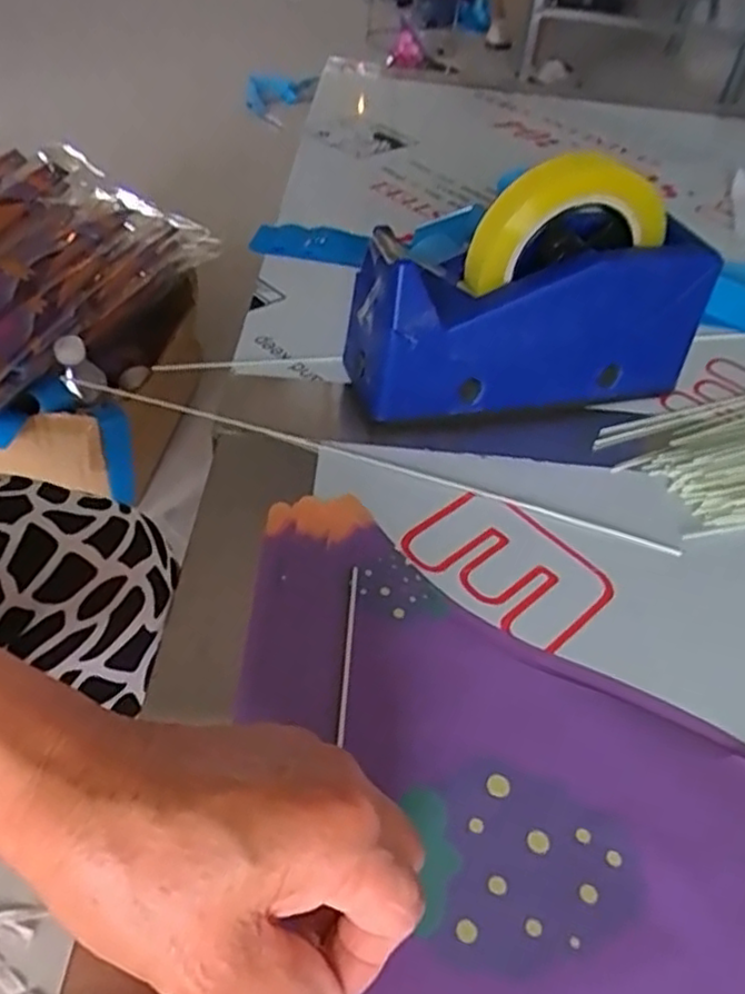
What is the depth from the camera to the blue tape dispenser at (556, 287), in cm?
43.5
